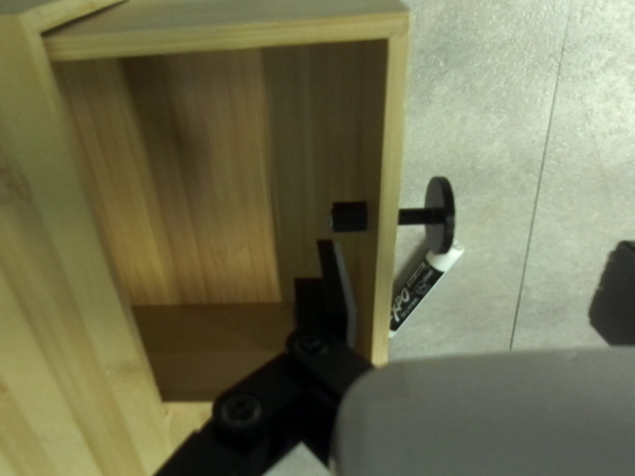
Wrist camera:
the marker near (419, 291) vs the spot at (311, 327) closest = the spot at (311, 327)
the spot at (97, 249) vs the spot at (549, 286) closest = the spot at (97, 249)
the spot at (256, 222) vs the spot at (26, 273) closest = the spot at (26, 273)
